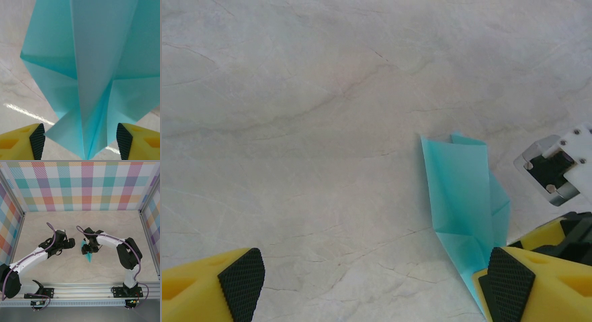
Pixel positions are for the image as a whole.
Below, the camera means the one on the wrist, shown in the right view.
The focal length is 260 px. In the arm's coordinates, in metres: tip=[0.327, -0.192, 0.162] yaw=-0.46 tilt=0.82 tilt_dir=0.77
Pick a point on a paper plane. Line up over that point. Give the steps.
Paper plane: at (461, 194)
Where the gripper would land: (318, 252)
Error right in the image ≈ 0.141 m
Error up in the image ≈ 0.054 m
Image right, in the arm's axes = (cos(yaw), sin(yaw)) = (cos(-0.46), sin(-0.46)) = (0.896, -0.444)
Image up, in the arm's axes = (-sin(yaw), cos(yaw)) = (0.444, 0.896)
Move = error right · image right + error up · image up = 0.141 · (0.896, -0.444) + 0.054 · (0.444, 0.896) = (0.150, -0.014) m
Goal = tip + move = (0.327, -0.192) + (0.150, -0.014) = (0.477, -0.206) m
Distance to move = √(0.150² + (-0.014)²) = 0.151 m
Already lined up (within 0.02 m)? 0.151 ≥ 0.02, so no
